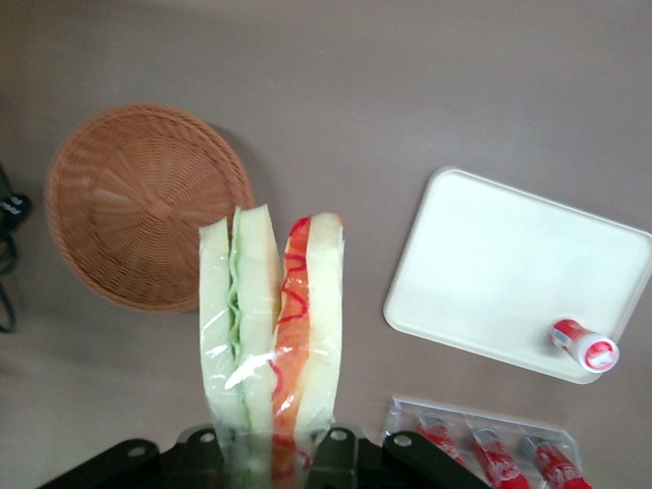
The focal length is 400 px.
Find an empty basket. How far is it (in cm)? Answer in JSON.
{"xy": [146, 204], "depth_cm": 58.3}
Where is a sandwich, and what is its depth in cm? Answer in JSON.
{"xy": [272, 324], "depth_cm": 13.4}
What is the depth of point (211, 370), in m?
0.129
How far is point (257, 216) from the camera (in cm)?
15.4
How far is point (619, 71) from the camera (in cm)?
56.4
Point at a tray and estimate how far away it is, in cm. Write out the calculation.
Location: (509, 273)
Opposite edges: (406, 242), (630, 317)
Size in the image = sqrt((630 - 406)^2 + (317 - 242)^2) = 236 px
Actual size ≈ 38.5 cm
Depth = focal length * actual size / size in the image = 400 * 38.5 / 236 = 65.3 cm
